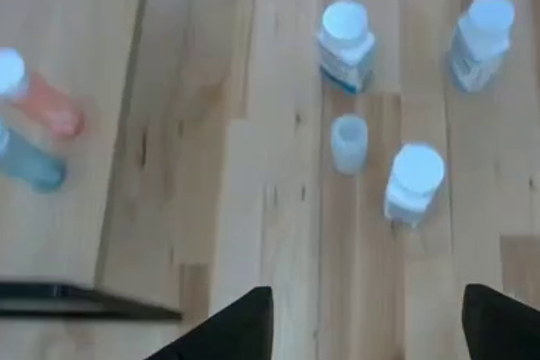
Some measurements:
Prompt: Using the camera on the wrist, should the hand be nudged up or down to point right at the small white-capped bottle near (481, 44)?
Response: Up

Prompt: Does the TCP fall short of the orange-bodied bottle near (4, 80) after 9 centimeters along its heading? (Y/N)
Response: Y

Prompt: Relative to the gripper, is the orange-bodied bottle near (4, 80) on the left? (Y/N)
Response: Y

Prompt: Which way is the small white-capped bottle near (481, 44) from the gripper, left or right?
Response: Right

Prompt: Gripper frame: the orange-bodied bottle near (4, 80)'s up/down offset from the tool axis?
Response: Up: 4.7 centimeters

